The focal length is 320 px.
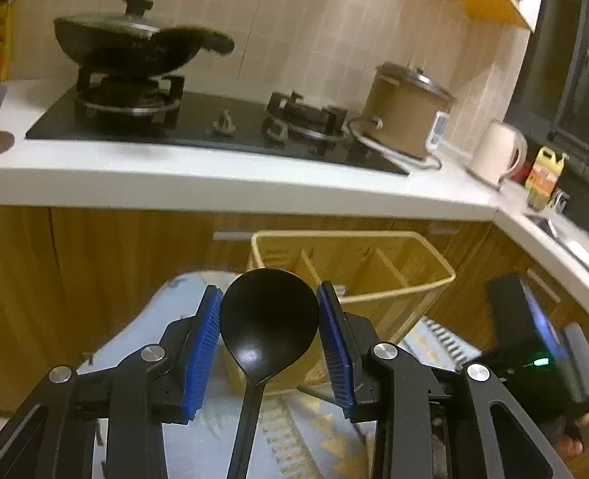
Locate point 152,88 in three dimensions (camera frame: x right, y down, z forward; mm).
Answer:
(-278, -295, 525)

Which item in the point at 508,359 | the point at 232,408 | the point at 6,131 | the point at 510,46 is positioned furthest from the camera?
the point at 510,46

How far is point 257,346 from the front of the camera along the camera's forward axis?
11.5cm

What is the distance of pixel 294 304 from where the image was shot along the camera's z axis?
12.1 centimetres

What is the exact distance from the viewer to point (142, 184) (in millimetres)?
333

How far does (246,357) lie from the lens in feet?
0.369

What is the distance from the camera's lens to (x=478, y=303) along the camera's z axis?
2.883 feet

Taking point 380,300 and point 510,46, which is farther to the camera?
point 510,46

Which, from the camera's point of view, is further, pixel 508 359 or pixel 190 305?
pixel 190 305

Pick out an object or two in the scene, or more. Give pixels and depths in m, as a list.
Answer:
- wok (133, 40): 0.361 m
- brown cooker (405, 112): 0.800 m
- black spoon (269, 327): 0.119 m
- yellow slotted utensil basket (338, 236): 0.275 m
- white counter (169, 178): 0.345 m

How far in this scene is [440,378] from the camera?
75mm

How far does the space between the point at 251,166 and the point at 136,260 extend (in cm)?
21.3

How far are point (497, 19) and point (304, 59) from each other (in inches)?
36.45

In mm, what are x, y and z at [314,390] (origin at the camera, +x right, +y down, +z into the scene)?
(22, 153, 294)

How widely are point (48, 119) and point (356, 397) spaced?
529mm

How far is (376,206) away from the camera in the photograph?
1.759 feet

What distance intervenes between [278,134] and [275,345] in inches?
18.31

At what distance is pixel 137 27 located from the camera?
349 millimetres
